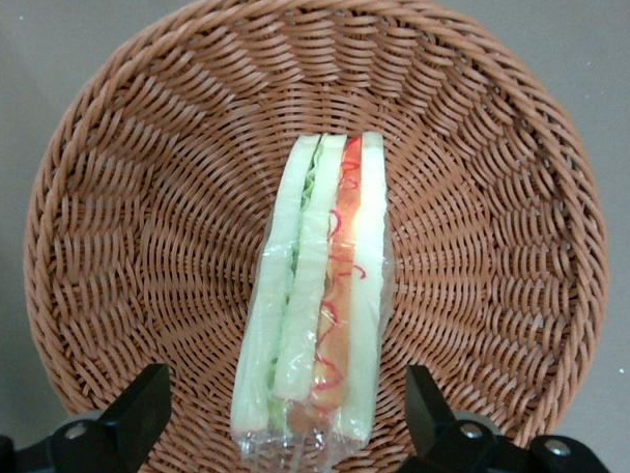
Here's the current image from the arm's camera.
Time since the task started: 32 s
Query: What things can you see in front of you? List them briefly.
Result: A wicker basket, a wrapped sandwich, gripper fingers, a grey surface
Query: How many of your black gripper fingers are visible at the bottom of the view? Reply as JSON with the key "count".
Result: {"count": 2}
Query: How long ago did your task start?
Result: 32 seconds
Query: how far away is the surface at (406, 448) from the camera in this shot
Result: 239 mm
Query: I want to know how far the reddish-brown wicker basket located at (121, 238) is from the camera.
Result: 239 mm
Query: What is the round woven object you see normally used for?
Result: Holding or carrying things
